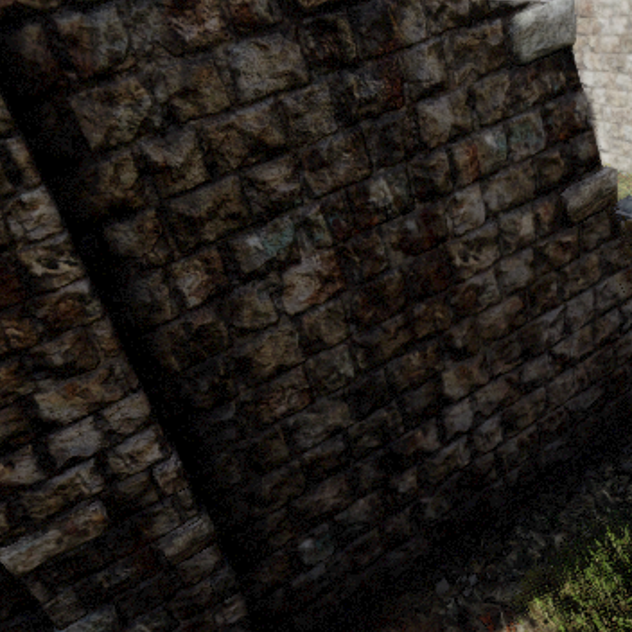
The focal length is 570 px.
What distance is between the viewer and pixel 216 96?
4.05 metres

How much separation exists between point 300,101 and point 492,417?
4.35 meters

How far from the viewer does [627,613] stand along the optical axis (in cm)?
601

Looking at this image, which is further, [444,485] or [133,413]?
[444,485]

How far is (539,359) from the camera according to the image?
6.81 m

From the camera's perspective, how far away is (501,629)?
21.8 ft

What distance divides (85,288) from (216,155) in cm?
134

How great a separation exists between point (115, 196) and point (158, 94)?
2.62 ft

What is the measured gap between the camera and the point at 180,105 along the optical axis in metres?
3.98

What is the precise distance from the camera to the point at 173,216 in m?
4.32

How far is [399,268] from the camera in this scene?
17.8ft

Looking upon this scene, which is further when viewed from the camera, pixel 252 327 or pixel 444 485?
pixel 444 485

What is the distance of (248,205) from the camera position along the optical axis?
4.53 m

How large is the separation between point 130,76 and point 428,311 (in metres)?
3.52

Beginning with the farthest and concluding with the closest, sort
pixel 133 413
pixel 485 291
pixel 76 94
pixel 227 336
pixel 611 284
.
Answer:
pixel 611 284 > pixel 485 291 > pixel 227 336 > pixel 133 413 > pixel 76 94

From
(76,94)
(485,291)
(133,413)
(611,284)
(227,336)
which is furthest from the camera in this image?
(611,284)

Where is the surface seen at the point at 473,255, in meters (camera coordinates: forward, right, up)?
(5.74, 1.59, 0.63)

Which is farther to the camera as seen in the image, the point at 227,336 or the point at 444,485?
the point at 444,485

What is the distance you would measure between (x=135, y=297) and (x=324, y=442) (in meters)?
2.46

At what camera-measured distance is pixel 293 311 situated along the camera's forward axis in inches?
202

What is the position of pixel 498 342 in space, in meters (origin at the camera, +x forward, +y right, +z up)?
(6.40, 2.00, -0.24)

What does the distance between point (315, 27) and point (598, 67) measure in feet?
44.7

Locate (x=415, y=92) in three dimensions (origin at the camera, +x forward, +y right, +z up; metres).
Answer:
(4.71, 0.86, 1.95)
